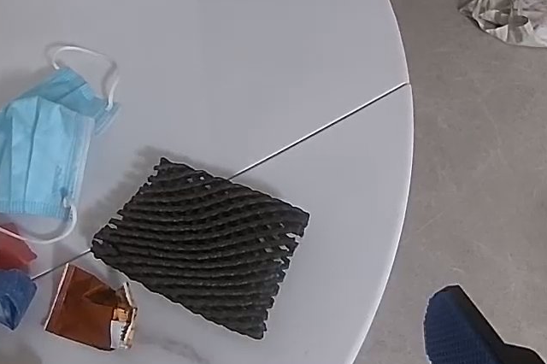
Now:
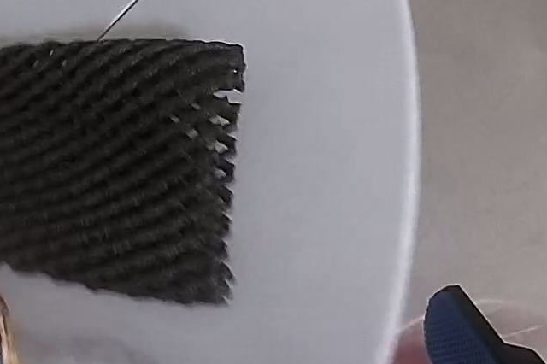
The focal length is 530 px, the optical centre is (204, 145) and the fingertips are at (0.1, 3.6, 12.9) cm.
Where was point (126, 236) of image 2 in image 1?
[220, 290]
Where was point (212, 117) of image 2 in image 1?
[281, 245]
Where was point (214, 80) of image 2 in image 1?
[290, 227]
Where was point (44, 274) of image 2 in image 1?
[164, 296]
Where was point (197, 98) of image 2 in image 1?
[278, 234]
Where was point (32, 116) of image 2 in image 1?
[182, 210]
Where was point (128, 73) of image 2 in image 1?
[245, 208]
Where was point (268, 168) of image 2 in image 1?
[301, 282]
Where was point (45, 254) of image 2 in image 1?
[171, 285]
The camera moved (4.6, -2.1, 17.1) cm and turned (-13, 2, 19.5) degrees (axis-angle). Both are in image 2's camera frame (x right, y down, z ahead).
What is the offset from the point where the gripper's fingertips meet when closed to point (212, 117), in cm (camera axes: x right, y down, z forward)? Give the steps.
Match in image 1: (281, 245)
Lens distortion: too large to triangulate
Estimated depth ≈ 19.6 cm
Right of the camera = (x − centre x) × depth / focal length = (212 − 204) × 19.6 / 530 = 0.3 cm
Down from the camera = (y − centre y) × depth / focal length = (117 − 145) × 19.6 / 530 = -1.0 cm
From the fingertips = (right, down, depth) − fingertips = (0.3, -1.0, 19.6) − (0.1, 3.6, 12.9) = (0.2, -4.6, 6.7) cm
Is that point where the fingertips would close? no
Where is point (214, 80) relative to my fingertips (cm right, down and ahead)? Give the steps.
Match in image 1: (290, 227)
Lens distortion: too large to triangulate
Estimated depth ≈ 19.6 cm
Right of the camera = (x − centre x) × depth / focal length = (214 − 204) × 19.6 / 530 = 0.4 cm
Down from the camera = (y − centre y) × depth / focal length = (80 − 145) × 19.6 / 530 = -2.4 cm
From the fingertips = (right, down, depth) − fingertips = (0.4, -2.4, 19.6) − (0.1, 3.6, 12.9) = (0.3, -6.0, 6.7) cm
Is that point where the fingertips would close? no
